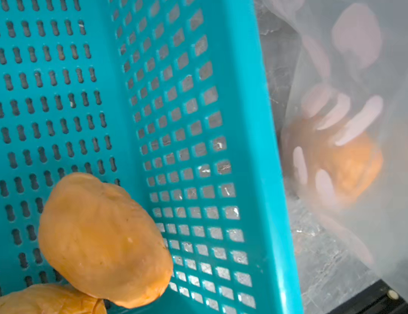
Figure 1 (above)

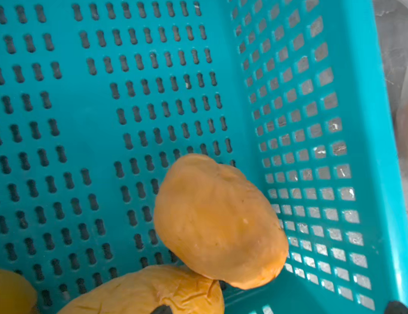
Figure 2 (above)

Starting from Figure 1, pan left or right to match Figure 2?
Left.
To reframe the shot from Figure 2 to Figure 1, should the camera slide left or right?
Right.
